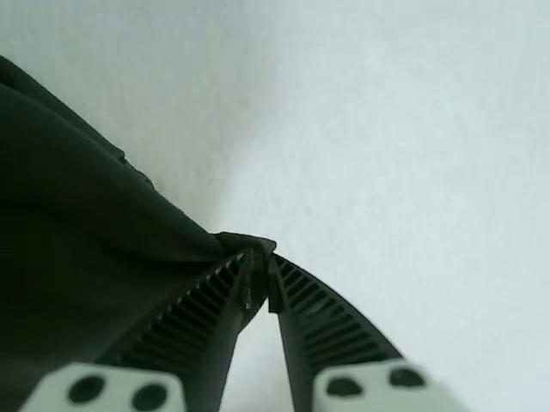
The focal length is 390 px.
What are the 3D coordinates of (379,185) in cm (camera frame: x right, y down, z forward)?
(4.6, -1.0, 18.5)

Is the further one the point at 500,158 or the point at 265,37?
the point at 500,158

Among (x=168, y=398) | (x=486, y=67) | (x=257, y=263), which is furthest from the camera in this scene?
(x=486, y=67)

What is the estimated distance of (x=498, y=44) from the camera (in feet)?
0.60

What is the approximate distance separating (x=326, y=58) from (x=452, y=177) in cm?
8.5

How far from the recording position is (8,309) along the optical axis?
0.15m

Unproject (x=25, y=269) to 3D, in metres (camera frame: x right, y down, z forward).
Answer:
(-0.101, 0.025, 0.152)

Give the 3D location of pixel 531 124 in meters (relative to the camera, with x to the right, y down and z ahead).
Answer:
(0.125, -0.042, 0.196)

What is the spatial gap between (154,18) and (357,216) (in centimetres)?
12.1

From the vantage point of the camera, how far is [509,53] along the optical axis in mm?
186

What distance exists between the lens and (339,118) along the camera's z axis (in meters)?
0.17

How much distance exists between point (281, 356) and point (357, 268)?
5.8 centimetres

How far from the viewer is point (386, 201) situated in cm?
18.7

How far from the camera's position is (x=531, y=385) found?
0.23 metres

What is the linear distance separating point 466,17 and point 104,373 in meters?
0.20

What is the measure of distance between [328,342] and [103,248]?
0.343 feet

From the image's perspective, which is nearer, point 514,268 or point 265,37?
point 265,37

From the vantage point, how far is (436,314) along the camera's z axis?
206mm

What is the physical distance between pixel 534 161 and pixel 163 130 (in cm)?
18.4

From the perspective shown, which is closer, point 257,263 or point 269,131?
point 257,263

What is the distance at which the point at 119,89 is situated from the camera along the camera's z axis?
0.506 ft

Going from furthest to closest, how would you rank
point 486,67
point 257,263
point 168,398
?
point 486,67, point 257,263, point 168,398

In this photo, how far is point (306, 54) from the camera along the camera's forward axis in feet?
0.55
